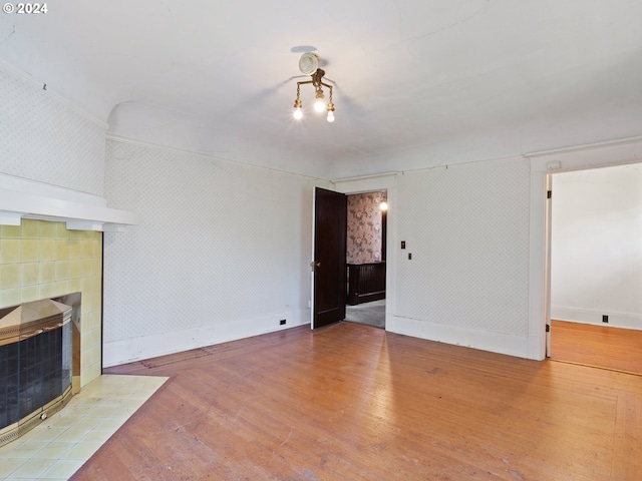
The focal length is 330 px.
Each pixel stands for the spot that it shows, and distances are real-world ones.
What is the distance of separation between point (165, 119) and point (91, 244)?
1.48m

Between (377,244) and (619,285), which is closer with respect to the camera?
(619,285)

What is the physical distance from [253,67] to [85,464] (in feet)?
9.17

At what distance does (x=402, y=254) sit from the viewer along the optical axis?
474 centimetres

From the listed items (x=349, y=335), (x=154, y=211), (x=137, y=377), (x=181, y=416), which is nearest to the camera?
(x=181, y=416)

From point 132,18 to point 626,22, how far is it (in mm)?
2913

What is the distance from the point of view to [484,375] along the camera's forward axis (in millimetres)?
3227

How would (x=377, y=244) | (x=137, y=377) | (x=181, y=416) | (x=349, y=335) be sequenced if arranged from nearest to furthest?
(x=181, y=416), (x=137, y=377), (x=349, y=335), (x=377, y=244)

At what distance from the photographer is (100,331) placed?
3090 mm

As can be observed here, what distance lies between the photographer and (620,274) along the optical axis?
16.4ft

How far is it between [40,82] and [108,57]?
1.57ft

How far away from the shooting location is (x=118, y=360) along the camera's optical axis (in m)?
3.34

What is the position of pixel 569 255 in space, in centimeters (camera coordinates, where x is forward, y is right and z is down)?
(548, 418, 24)

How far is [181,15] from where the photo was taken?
190 centimetres

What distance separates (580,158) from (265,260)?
12.9ft

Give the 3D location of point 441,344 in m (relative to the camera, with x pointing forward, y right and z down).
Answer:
(4.23, 1.57, 1.35)

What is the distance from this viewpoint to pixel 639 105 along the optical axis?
306cm

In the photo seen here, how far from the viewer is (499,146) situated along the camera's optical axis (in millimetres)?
3906

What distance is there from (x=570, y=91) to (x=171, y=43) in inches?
127

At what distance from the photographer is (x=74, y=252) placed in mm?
2740

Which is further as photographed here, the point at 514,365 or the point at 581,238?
the point at 581,238

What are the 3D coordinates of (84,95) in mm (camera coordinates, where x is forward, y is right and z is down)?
(2631, -1910, -1172)

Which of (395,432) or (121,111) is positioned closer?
(395,432)
